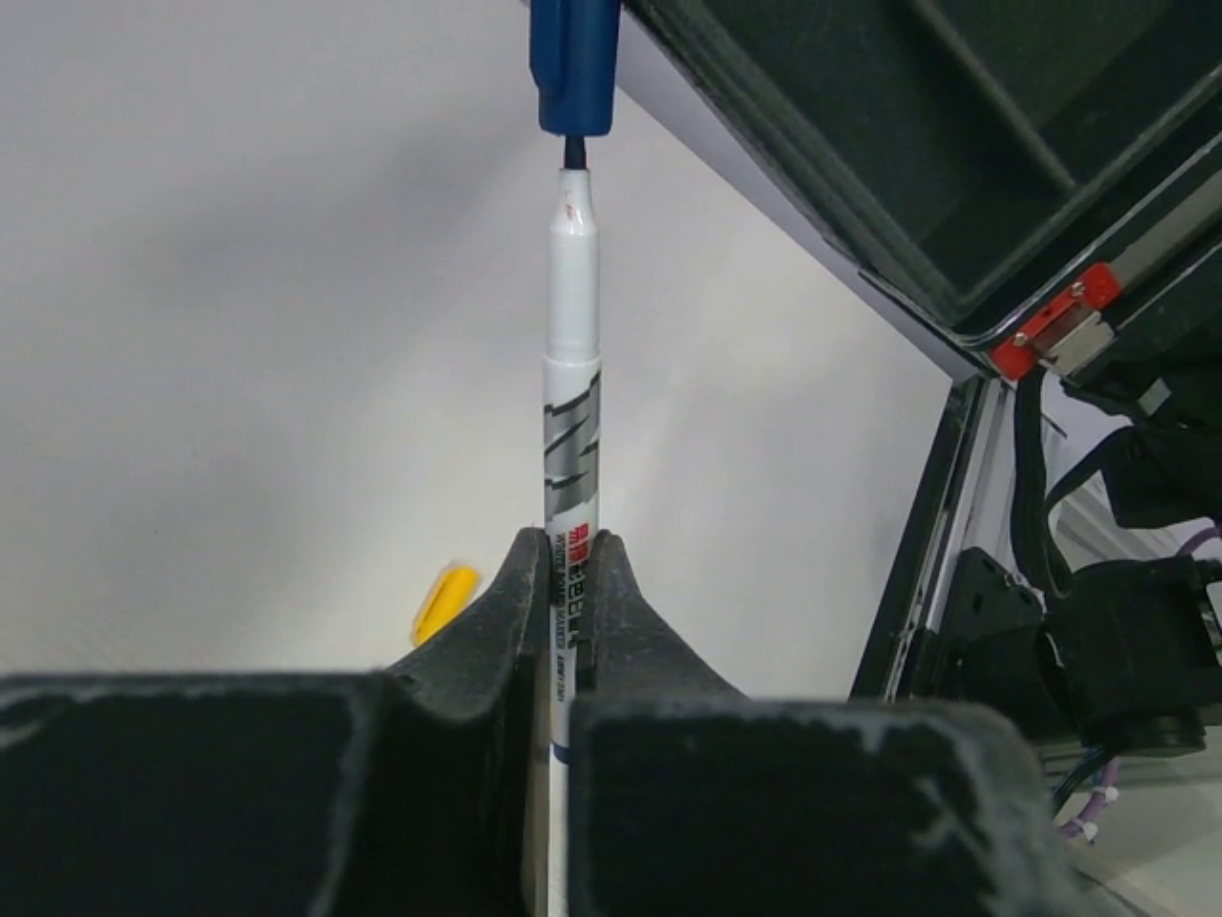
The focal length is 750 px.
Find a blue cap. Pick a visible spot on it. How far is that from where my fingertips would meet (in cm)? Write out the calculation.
Where the fingertips would meet: at (614, 558), depth ~ 14.9 cm
Blue cap: at (575, 33), depth ~ 9.8 cm
Forward = object depth - fingertip depth = 9.8 - 14.9 = -5.1 cm
Right of the fingertips ~ -0.6 cm
Down from the fingertips ~ -7.6 cm
Total distance = sqrt(forward**2 + right**2 + down**2) = sqrt((-5.1)**2 + (-0.6)**2 + (-7.6)**2) = 9.2 cm
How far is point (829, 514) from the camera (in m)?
0.472
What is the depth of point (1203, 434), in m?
0.156
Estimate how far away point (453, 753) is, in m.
0.061
